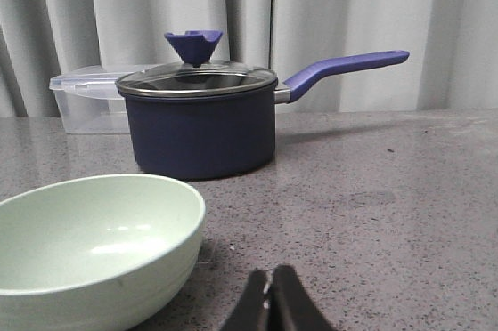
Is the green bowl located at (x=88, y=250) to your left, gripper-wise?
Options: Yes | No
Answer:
Yes
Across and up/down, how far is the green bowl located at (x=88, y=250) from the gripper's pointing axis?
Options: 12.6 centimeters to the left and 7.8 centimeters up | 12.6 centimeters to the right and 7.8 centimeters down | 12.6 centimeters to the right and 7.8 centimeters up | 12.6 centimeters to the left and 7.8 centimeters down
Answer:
12.6 centimeters to the left and 7.8 centimeters down
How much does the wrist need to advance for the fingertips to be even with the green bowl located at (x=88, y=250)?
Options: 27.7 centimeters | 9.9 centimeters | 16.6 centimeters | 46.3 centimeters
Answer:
16.6 centimeters
